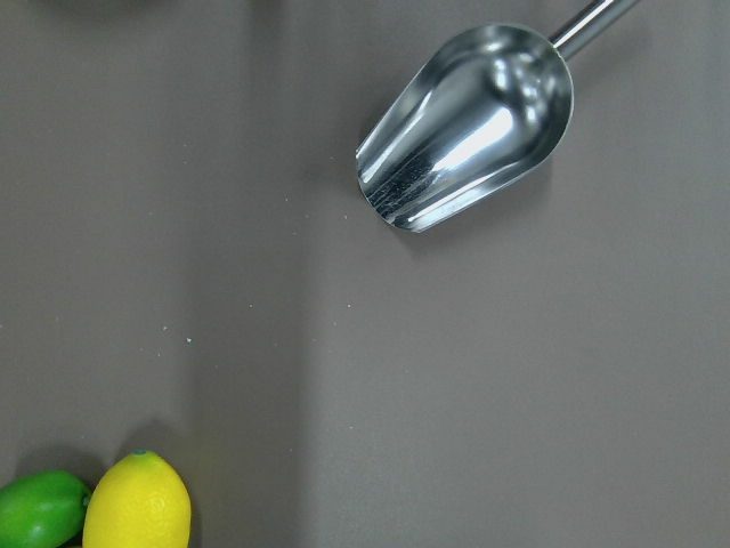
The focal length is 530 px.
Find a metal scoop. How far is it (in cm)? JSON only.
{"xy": [485, 111], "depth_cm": 34.7}
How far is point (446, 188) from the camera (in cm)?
35.1
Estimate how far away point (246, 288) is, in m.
0.38
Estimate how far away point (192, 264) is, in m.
0.38
